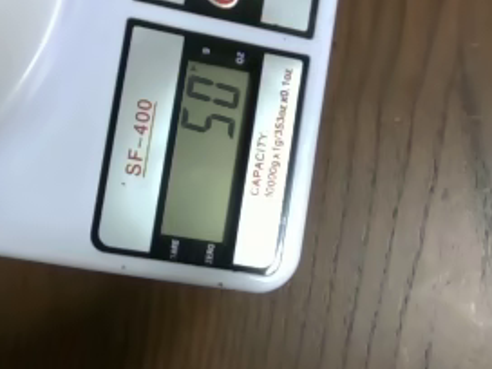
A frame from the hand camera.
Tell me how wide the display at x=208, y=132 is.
~0.7in.
